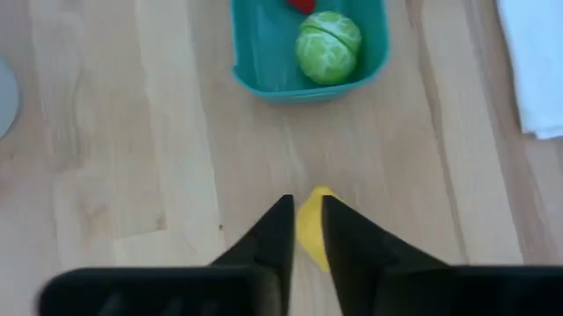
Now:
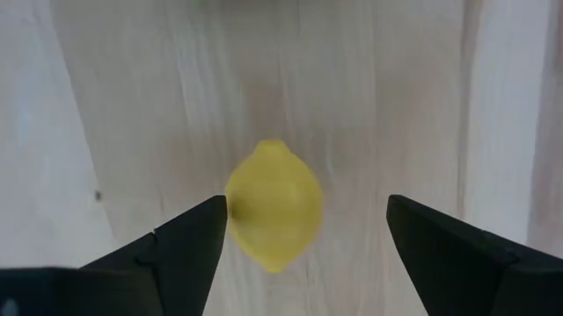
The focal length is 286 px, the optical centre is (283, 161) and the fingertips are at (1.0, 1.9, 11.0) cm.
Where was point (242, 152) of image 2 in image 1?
[304, 197]
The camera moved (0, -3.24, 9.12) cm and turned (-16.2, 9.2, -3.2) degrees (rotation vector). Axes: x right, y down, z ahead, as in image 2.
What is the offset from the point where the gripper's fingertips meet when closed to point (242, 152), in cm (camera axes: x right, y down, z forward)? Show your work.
Match in image 1: (304, 197)
Lens distortion: small
Corrected for the turn = (304, 197) rotated by (16.2, -9.2, 3.2) degrees = (258, 115)
Shift in y = 115 - 152 = -37 px
Pixels from centre = 115 - 161 = -46 px
Depth = (focal length * move down - pixels from centre * move ahead) / shift = (286 * (-3.24) - (-46) * 9.12) / (-37) = (-926.64 - (-419.52)) / (-37) = -507.12 / (-37) = 13.7 cm
Right of the camera = (x - centre x) * depth / focal length = (242 - 283) * 13.7 / 286 = -2.0 cm
Down from the camera = (y - centre y) * depth / focal length = (152 - 161) * 13.7 / 286 = -0.4 cm
From the fingertips = (right, down, depth) - fingertips = (-2.0, -0.4, 13.7) - (1.0, 1.9, 11.0) = (-3.0, -2.3, 2.7) cm
Would the fingertips close on that exact spot? no
